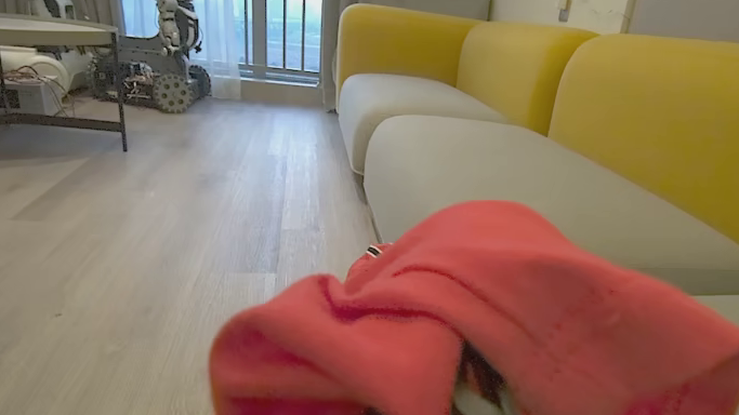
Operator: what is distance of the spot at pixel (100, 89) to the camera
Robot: ~332.2 cm.
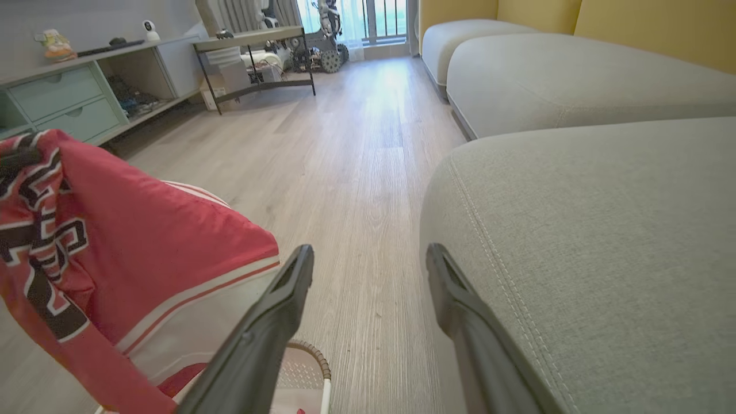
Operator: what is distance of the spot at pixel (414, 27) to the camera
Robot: ~313.1 cm.
